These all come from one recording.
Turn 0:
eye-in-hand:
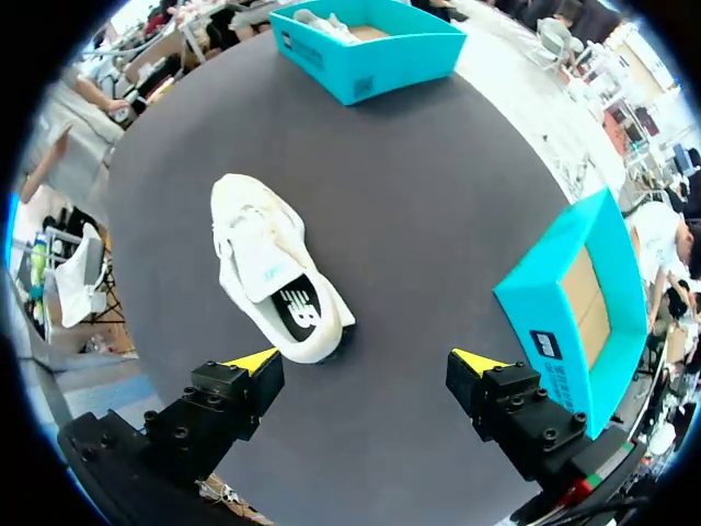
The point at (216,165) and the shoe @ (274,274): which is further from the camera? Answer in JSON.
{"value": "point at (216,165)"}

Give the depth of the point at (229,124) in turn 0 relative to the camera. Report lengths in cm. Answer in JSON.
{"value_cm": 34.1}

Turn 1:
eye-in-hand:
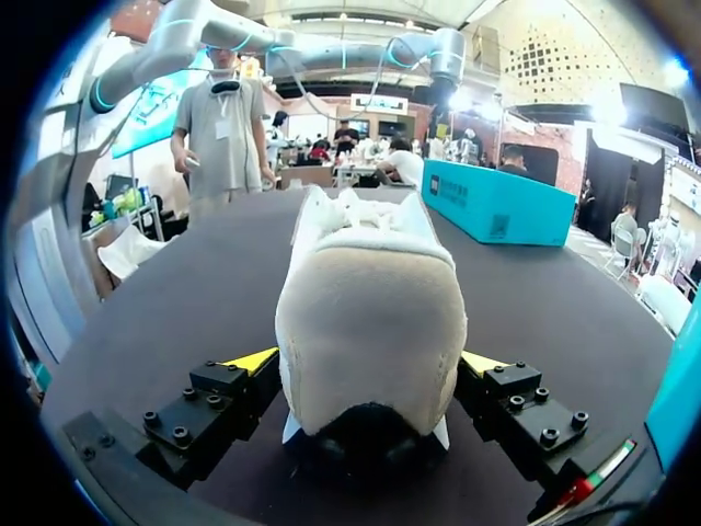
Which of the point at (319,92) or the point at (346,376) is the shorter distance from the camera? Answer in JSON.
{"value": "point at (346,376)"}

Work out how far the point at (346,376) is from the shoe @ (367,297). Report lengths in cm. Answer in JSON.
{"value_cm": 2.6}

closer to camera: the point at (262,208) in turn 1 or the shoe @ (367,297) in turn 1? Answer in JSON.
{"value": "shoe @ (367,297) in turn 1"}

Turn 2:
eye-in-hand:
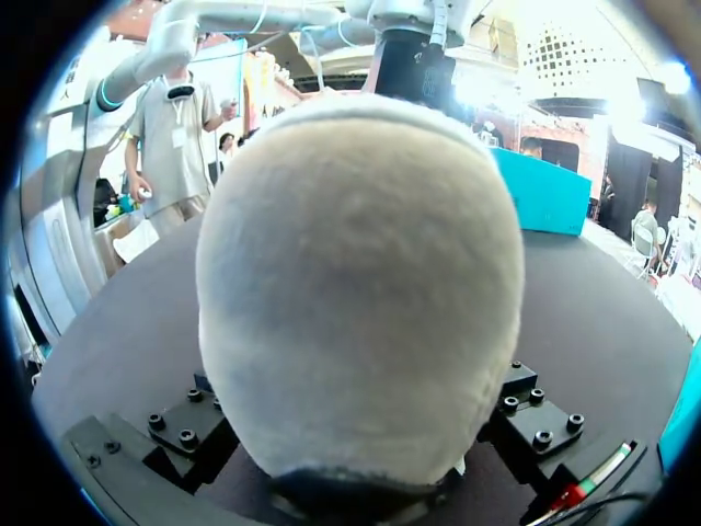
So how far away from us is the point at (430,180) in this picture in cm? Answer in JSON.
{"value_cm": 3.9}

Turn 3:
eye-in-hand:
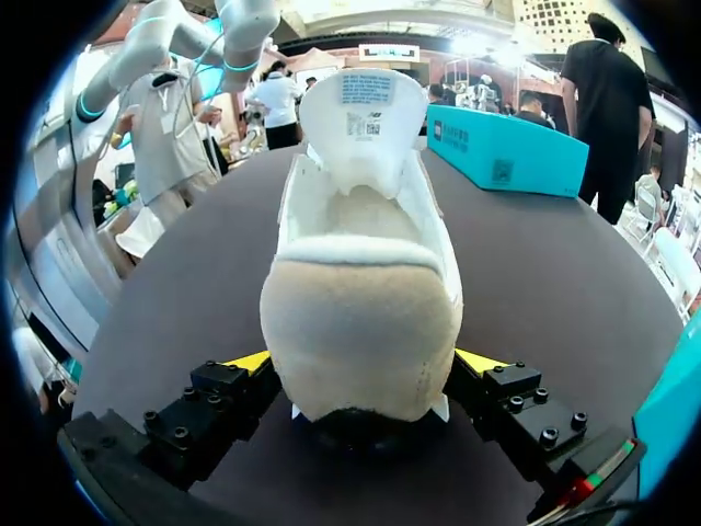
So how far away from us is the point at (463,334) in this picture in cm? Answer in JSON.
{"value_cm": 15.9}

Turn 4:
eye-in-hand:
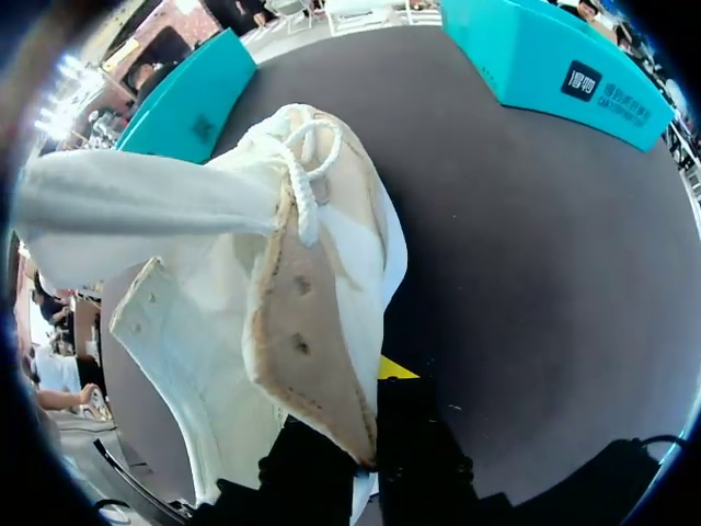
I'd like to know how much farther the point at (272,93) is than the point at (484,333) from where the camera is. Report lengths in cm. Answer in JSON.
{"value_cm": 12.2}

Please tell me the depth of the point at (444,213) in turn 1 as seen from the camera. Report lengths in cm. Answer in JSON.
{"value_cm": 53.8}

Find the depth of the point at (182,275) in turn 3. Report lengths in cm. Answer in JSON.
{"value_cm": 23.3}

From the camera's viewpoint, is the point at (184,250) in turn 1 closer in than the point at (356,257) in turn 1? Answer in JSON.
{"value": false}

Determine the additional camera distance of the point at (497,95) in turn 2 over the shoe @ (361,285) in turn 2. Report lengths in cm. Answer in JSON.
{"value_cm": 372.7}

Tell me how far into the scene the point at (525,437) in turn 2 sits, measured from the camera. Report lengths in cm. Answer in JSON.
{"value_cm": 3.9}

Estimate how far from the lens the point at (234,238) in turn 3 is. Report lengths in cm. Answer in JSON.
{"value_cm": 28.6}

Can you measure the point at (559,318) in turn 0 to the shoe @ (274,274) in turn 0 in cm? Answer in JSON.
{"value_cm": 33.2}

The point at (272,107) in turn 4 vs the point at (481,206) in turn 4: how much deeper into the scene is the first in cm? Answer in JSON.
{"value_cm": 8.9}

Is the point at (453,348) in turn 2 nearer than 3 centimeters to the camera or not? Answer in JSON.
{"value": false}

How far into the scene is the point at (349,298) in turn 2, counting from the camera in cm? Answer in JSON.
{"value_cm": 3.8}

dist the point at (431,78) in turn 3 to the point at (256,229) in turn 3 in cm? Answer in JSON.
{"value_cm": 621.6}

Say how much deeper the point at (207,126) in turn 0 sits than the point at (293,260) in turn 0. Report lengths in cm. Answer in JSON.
{"value_cm": 11.7}

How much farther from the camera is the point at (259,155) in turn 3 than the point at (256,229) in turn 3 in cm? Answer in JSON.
{"value_cm": 45.5}

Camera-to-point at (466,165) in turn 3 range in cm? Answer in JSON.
{"value_cm": 40.1}

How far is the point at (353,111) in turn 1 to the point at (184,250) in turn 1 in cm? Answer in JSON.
{"value_cm": 701.2}

